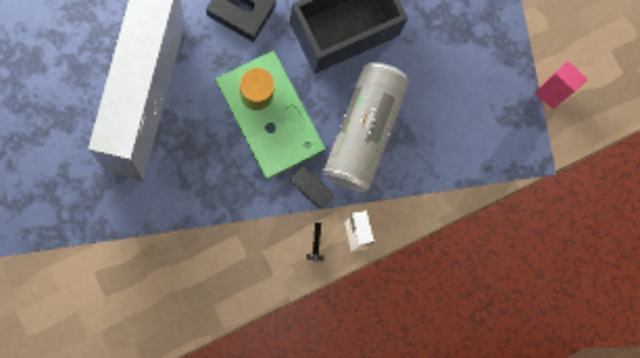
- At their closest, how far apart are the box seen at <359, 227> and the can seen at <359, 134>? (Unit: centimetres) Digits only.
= 2.8
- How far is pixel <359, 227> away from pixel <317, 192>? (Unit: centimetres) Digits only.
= 8.6
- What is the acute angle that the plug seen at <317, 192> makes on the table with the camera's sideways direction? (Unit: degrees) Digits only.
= 43
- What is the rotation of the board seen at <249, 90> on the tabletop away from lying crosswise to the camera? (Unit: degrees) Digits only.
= 63
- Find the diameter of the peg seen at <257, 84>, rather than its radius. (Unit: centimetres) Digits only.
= 3.7
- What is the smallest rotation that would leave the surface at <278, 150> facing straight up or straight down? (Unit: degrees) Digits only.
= 0
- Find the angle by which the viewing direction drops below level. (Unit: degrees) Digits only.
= 79
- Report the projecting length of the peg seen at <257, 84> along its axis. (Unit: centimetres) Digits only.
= 4.2
